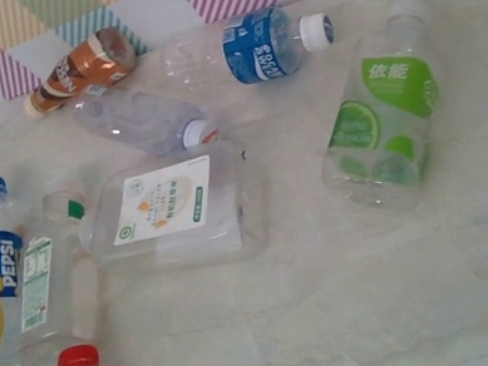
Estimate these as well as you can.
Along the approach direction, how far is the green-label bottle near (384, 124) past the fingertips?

approximately 21.4 centimetres

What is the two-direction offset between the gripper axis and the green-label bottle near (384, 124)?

right 9.3 centimetres; down 7.4 centimetres

